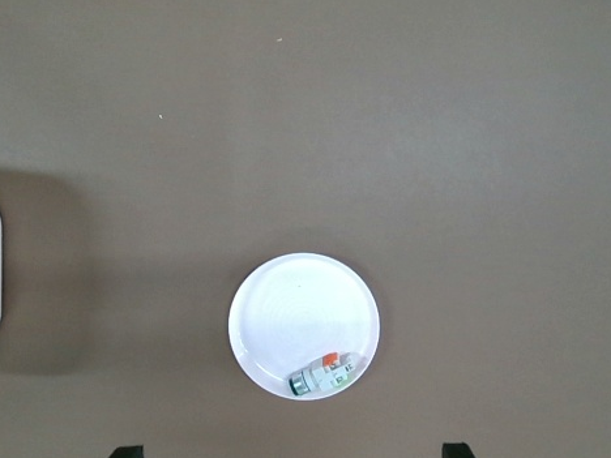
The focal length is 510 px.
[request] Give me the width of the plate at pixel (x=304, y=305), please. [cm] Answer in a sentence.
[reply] Edge to edge, the plate at pixel (x=304, y=305) spans 18.5 cm.
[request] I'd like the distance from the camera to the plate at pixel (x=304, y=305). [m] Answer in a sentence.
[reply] Looking through the camera, the plate at pixel (x=304, y=305) is about 0.628 m away.
